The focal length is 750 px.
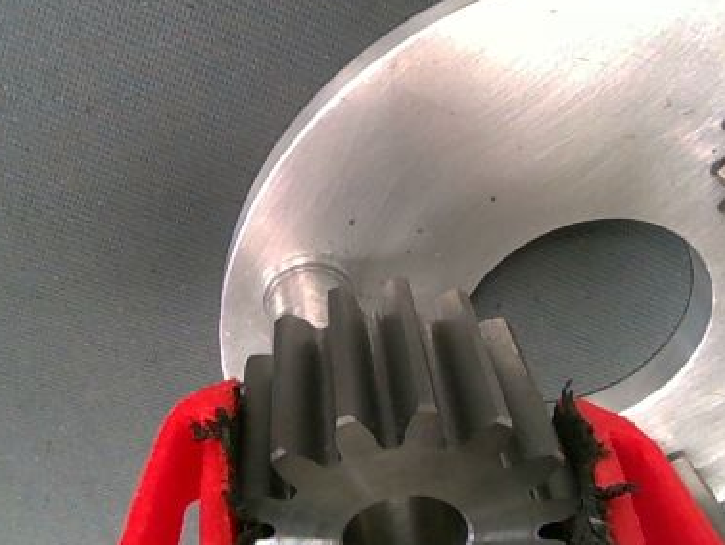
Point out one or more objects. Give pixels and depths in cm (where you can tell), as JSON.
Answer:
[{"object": "smaller gear", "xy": [397, 501]}, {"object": "plate", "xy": [562, 127], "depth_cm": 12.3}, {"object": "bare peg", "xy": [307, 281], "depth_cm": 12.8}]

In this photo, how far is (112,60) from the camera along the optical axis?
0.11 m

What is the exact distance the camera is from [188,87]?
0.386 ft

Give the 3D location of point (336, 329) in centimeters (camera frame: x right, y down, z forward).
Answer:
(-0.3, 0.7, 9.1)

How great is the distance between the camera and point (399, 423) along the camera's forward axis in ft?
0.26

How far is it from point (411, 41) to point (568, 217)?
1.73 inches

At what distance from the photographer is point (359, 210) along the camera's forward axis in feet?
0.41

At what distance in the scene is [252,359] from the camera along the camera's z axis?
0.317 feet

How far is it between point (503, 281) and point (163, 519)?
8.9 centimetres

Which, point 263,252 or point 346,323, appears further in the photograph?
point 263,252

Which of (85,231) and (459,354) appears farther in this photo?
(85,231)

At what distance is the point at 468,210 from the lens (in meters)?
0.13

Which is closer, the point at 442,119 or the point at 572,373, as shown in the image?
the point at 442,119

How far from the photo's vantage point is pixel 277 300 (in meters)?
0.13

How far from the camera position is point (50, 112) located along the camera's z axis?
117 millimetres

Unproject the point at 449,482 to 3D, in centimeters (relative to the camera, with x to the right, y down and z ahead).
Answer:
(0.9, 2.3, 8.3)

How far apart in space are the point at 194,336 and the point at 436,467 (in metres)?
0.08

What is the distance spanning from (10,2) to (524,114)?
8.1cm
